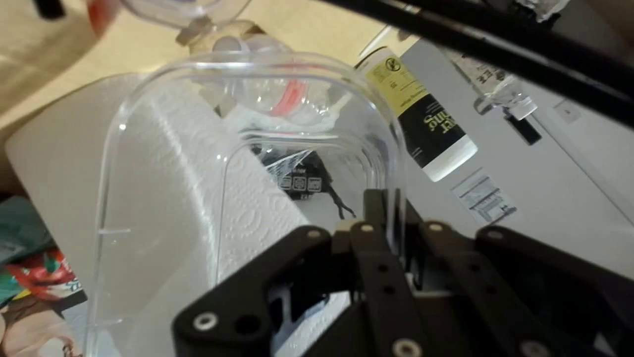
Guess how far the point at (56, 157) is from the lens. 24.8 cm
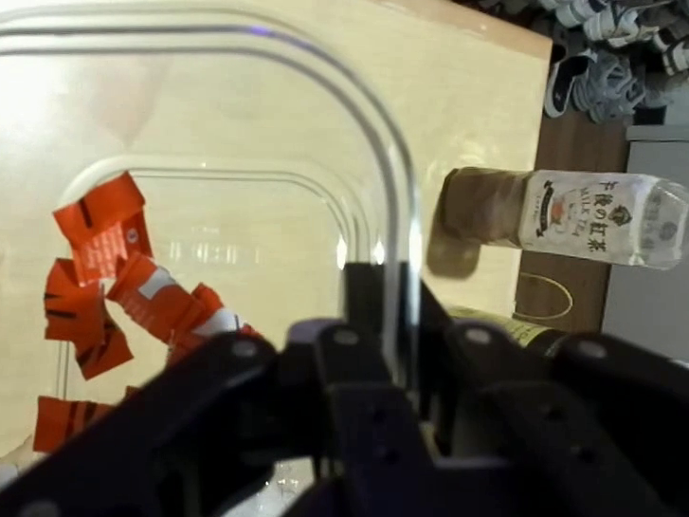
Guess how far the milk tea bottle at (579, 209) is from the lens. 48.9 cm
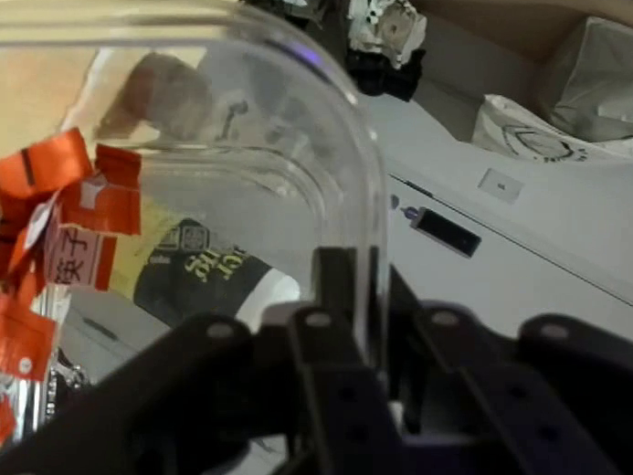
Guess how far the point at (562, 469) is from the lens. 8.3 cm
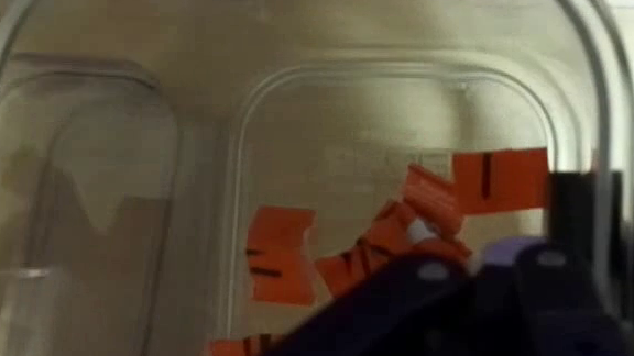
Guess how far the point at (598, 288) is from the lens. 11.2 cm
